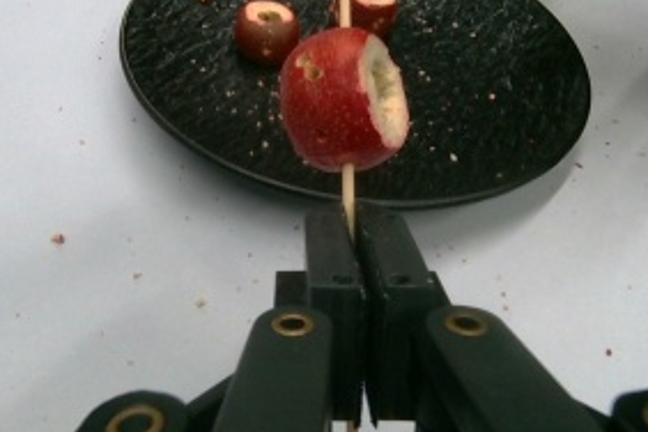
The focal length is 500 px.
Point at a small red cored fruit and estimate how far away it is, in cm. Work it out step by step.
Pixel: (341, 83)
Opposite edges: (325, 32), (359, 168)
Span in the image = sqrt((359 - 325)**2 + (168 - 32)**2) = 140 px
Physical span ~ 2.4 cm
Depth = focal length * physical span / span in the image = 500 * 2.4 / 140 = 8.6 cm
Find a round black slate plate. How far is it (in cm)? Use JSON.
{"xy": [483, 49], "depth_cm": 24.6}
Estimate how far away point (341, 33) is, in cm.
8.7
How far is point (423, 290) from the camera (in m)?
0.07
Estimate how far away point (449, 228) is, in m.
0.19
